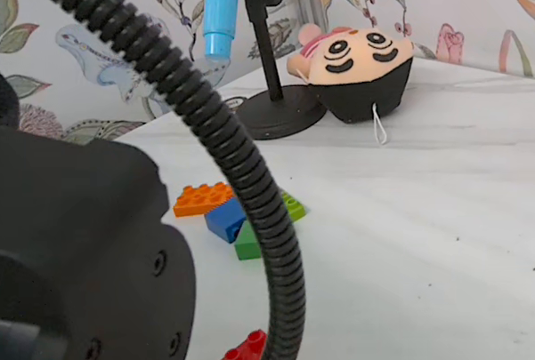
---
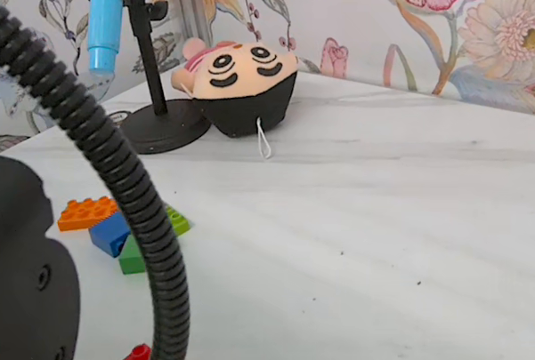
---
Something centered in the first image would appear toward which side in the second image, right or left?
Left.
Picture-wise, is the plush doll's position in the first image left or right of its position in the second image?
Right.
